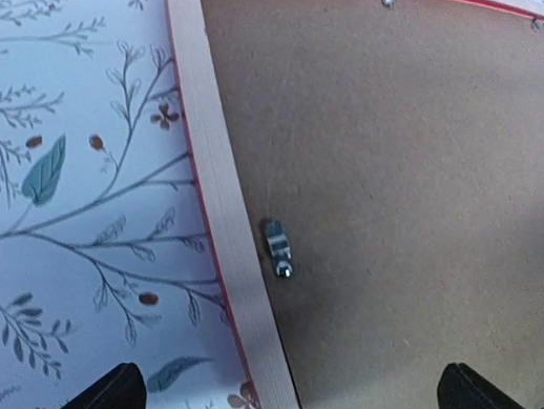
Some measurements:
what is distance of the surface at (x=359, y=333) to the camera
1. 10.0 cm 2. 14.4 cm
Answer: 2. 14.4 cm
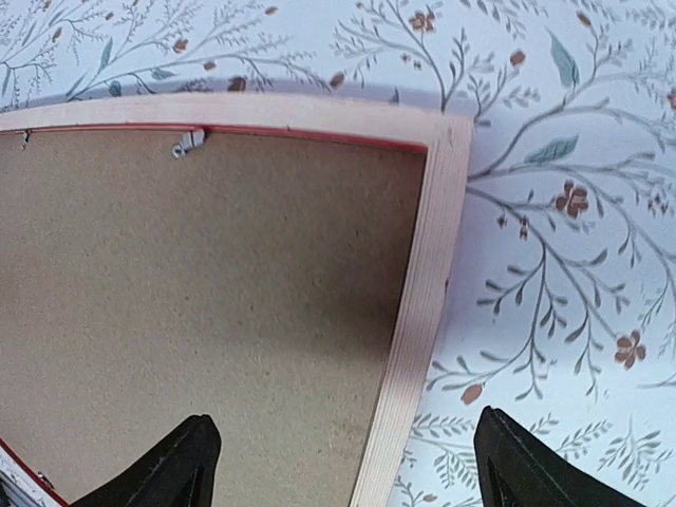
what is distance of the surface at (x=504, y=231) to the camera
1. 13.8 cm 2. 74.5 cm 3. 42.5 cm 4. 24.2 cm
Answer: 1. 13.8 cm
